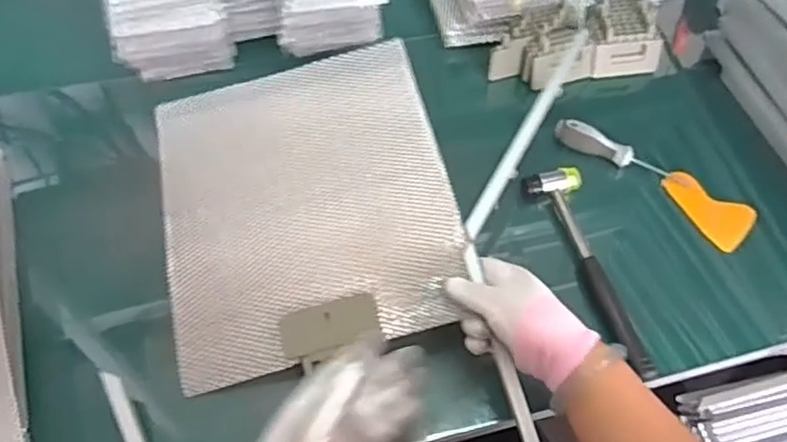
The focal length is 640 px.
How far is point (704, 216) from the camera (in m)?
0.70
